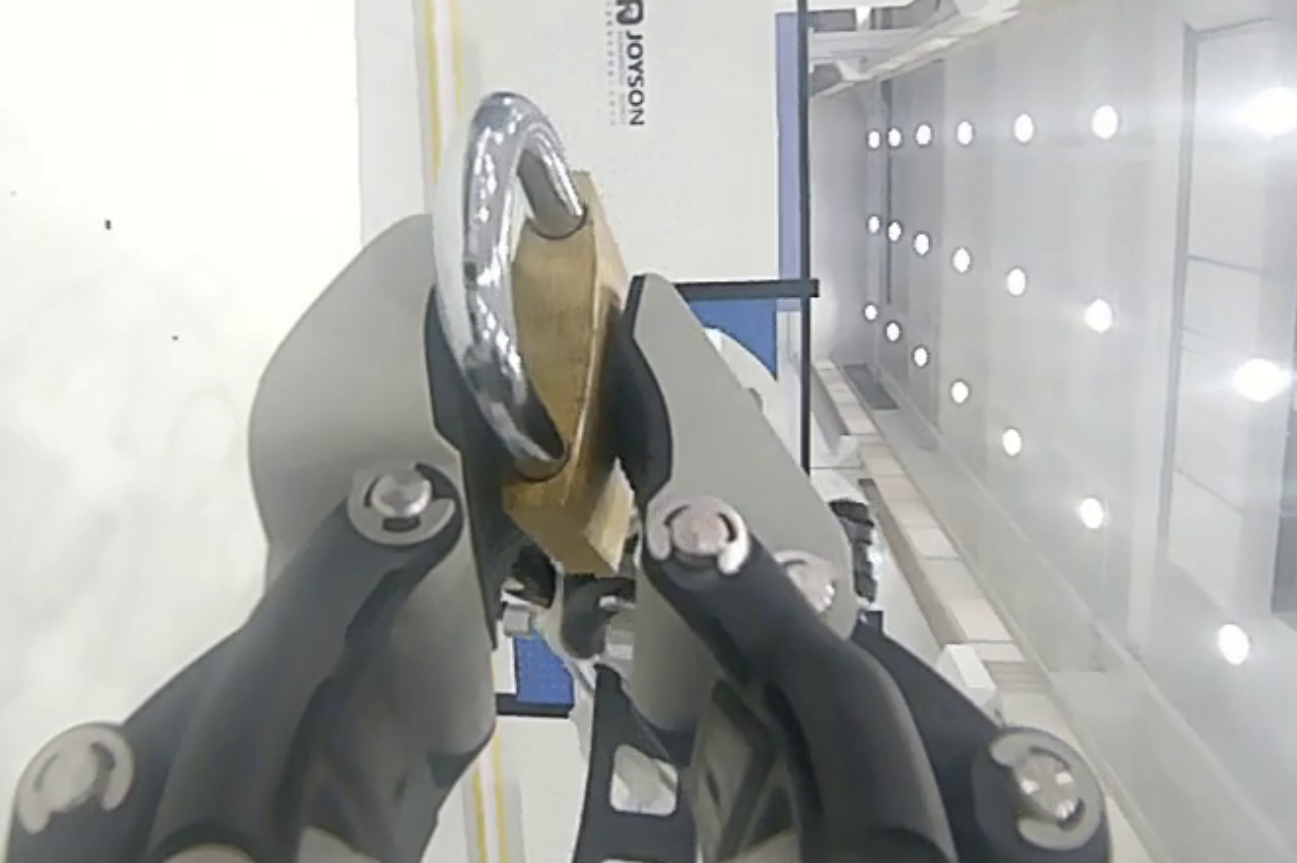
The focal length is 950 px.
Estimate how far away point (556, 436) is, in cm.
11.2
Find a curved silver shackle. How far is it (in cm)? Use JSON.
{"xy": [511, 182], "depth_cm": 11.2}
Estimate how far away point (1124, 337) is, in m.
5.30
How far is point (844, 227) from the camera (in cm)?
709.9
